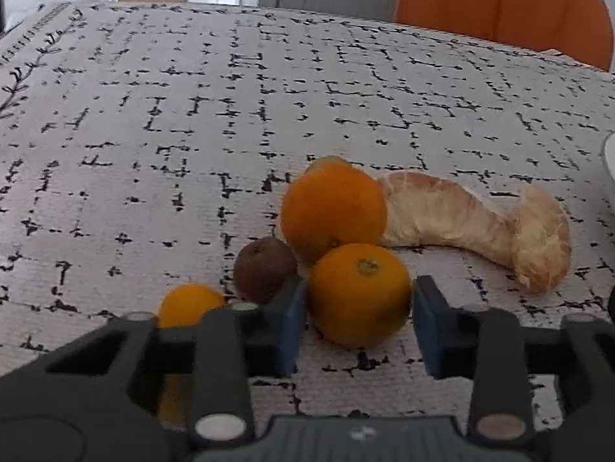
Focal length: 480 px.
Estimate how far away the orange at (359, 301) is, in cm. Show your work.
Physical size ~ 3.4 cm
Edge pixels: (359, 243), (359, 347)
Apparent size = 347 - 243 = 104 px
Distance = focal length * physical size / apparent size = 480 * 3.4 / 104 = 15.7 cm
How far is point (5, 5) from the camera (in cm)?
133.5
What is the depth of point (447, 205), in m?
0.226
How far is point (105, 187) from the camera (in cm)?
19.9
